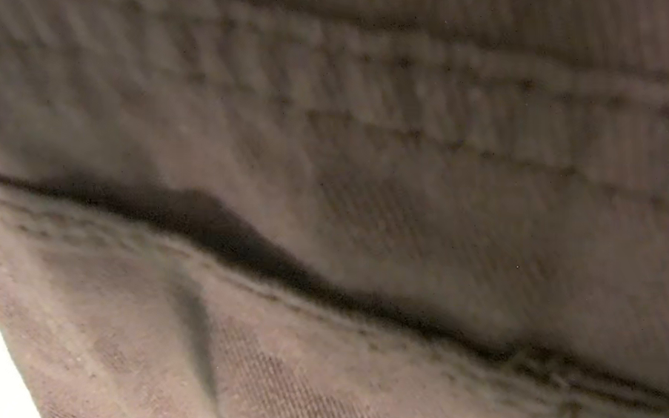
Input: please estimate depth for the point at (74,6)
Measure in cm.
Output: That's 6.6 centimetres.
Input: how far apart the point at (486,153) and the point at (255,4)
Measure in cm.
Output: About 3.3 centimetres, straight-line.
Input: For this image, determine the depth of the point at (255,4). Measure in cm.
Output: About 6.0 centimetres from the camera.
